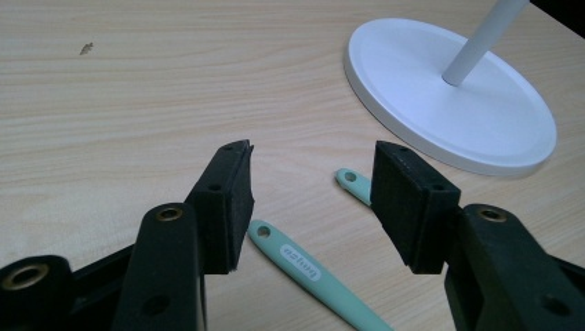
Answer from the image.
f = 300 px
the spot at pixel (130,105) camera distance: 7.8 inches
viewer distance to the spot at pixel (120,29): 9.5 inches
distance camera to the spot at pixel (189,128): 7.8 inches
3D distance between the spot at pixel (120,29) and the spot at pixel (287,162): 7.0 inches
